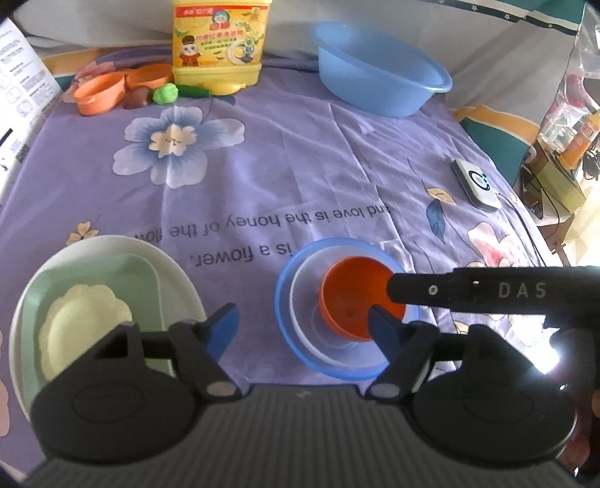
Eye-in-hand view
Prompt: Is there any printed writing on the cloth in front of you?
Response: Yes, the cloth has printed words on it.

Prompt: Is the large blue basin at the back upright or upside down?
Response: The large blue basin is upright.

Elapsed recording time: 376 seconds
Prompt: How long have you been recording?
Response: I have been recording for 376 seconds.

Prompt: Which has more distance from the camera: the white round plate near (112, 244) or the blue basin near (379, 82)?
Response: The blue basin

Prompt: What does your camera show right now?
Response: A black gripper reaches over a purple floral cloth holding nested dishes, a blue basin, a yellow container and some small colourful items.

